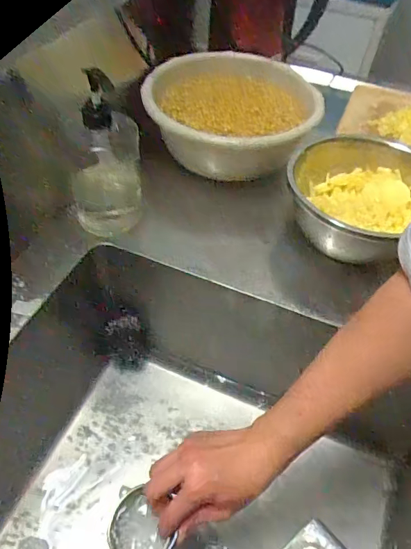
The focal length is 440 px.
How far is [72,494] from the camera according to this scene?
611mm

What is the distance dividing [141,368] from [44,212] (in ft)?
1.002

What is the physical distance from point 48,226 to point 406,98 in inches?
27.21

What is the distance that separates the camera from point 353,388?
1.269ft

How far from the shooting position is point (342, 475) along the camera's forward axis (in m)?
0.646

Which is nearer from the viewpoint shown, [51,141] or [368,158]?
[51,141]

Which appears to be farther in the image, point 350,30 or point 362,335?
point 350,30

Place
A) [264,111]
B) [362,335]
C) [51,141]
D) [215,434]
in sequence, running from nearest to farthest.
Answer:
[362,335], [215,434], [51,141], [264,111]

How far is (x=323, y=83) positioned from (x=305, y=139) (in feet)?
1.287

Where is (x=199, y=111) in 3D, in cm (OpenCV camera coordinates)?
(-0.9, -25.8, 69.3)

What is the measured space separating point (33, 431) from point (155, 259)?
1.109ft

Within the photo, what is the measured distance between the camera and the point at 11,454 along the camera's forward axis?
0.643m

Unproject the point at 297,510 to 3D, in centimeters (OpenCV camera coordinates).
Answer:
(13.0, 33.4, 61.9)

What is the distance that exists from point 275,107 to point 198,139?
18.5cm

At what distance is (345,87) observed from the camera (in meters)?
0.929

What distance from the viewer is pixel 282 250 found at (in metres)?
0.604

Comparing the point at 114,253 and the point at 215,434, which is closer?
the point at 215,434

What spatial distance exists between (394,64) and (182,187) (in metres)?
0.884

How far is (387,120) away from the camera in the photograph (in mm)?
791

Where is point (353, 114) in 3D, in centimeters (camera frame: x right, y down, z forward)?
(28.3, -30.5, 83.3)

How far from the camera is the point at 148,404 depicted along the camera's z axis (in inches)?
27.92

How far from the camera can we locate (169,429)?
2.250 ft

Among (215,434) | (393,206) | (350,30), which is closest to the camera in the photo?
(215,434)
